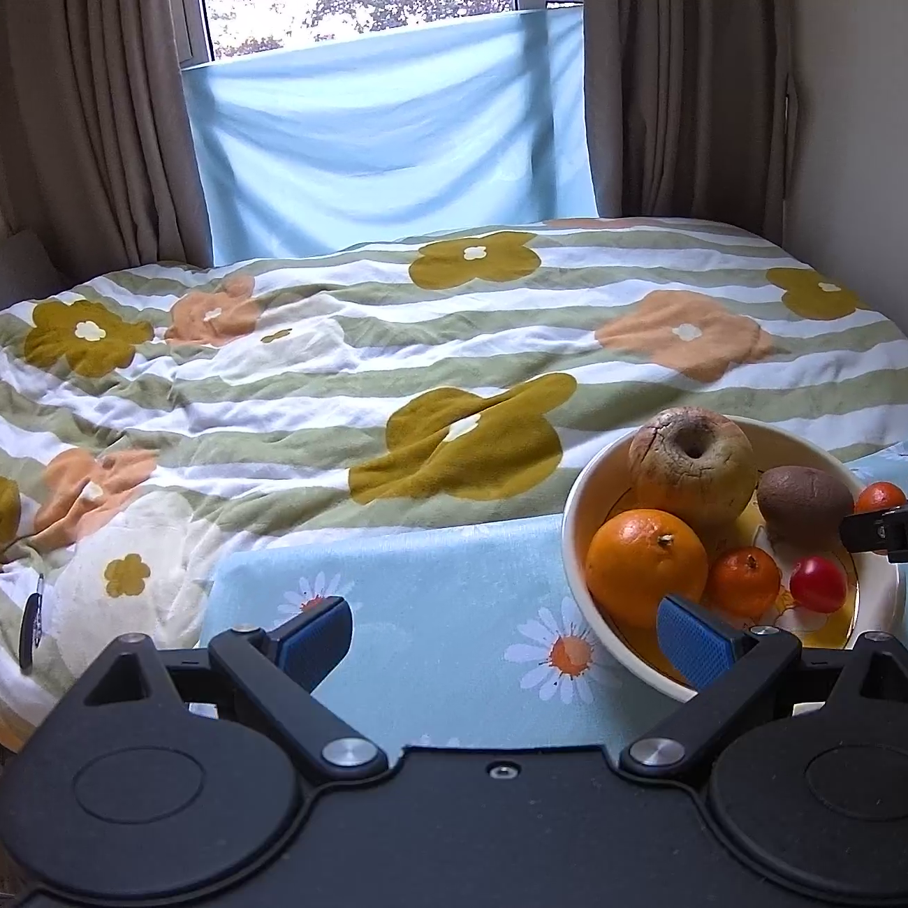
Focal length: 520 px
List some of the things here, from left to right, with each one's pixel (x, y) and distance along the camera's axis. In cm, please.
light blue cloth: [325, 147]; 114.3 cm
white bowl: [599, 487]; 29.2 cm
orange fruit: [638, 558]; 22.9 cm
brown curtain: [686, 100]; 102.6 cm
orange fruit: [745, 582]; 23.7 cm
brown kiwi: [807, 506]; 26.1 cm
orange fruit: [882, 495]; 20.3 cm

